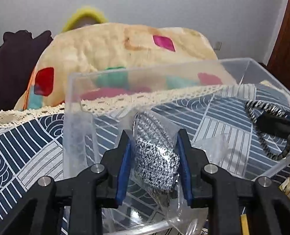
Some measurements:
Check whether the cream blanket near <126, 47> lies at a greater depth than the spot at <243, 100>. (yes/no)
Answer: Yes
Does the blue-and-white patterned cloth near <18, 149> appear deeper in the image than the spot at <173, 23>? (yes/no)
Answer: No
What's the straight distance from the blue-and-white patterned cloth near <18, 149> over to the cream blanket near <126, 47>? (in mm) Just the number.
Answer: 496
